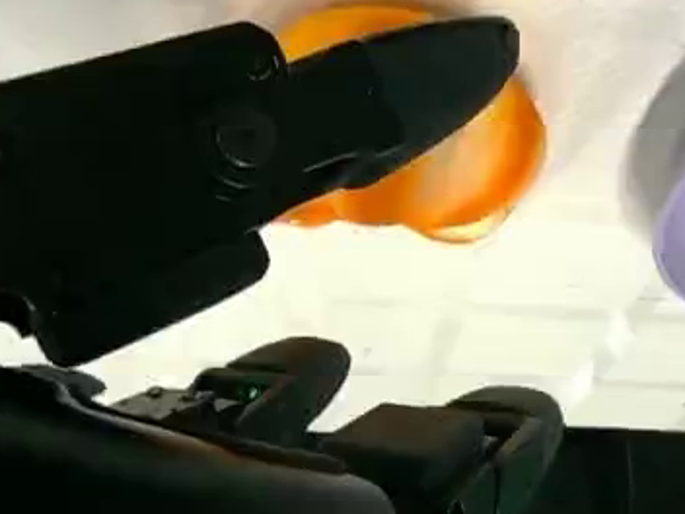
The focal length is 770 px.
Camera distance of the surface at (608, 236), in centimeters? 30.1 cm
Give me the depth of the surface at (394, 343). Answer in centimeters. 40.0 cm
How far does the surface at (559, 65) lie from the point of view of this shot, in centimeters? 22.4 cm
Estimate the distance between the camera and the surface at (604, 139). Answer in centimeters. 25.0 cm
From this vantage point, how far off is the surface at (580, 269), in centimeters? 32.4 cm
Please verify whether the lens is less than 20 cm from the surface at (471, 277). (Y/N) N
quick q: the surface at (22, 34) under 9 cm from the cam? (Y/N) N
